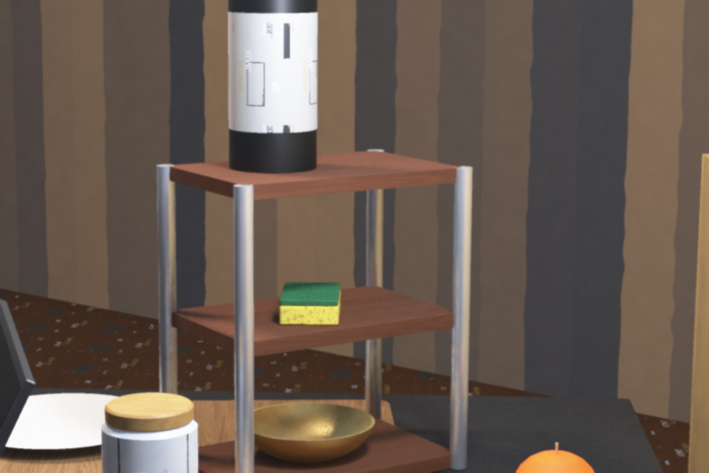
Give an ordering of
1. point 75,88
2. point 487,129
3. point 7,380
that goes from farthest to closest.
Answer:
point 75,88 → point 487,129 → point 7,380

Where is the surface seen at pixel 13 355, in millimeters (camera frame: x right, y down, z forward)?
(-298, 104, 1443)

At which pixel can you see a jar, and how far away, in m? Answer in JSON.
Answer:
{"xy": [149, 434], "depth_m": 1.422}

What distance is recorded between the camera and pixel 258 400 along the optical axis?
197.6cm

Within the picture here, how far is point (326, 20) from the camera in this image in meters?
4.65

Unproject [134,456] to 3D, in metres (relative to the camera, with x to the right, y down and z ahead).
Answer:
(-0.190, 0.189, 1.423)

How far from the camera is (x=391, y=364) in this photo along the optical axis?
4.67m

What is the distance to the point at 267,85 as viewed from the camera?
160.0cm

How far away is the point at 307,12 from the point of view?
1606mm

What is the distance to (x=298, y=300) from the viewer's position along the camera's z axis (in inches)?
64.11

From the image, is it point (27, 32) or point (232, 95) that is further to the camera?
point (27, 32)

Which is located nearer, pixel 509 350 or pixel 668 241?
pixel 668 241

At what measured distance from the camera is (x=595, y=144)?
418.1 cm

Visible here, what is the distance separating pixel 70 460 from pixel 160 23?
11.271 feet

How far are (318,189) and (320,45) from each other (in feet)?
10.29

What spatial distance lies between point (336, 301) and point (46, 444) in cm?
38.2

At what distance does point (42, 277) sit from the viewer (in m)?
5.53

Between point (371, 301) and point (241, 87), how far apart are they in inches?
11.17
